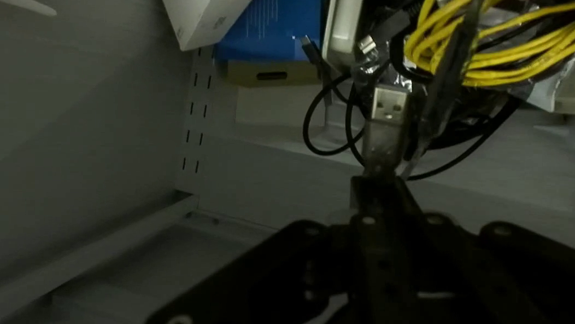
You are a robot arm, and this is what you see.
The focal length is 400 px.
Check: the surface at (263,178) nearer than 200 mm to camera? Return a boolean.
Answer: False
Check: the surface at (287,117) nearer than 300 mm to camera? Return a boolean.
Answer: False
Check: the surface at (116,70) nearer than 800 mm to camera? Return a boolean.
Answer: True
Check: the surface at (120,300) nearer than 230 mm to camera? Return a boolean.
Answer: False
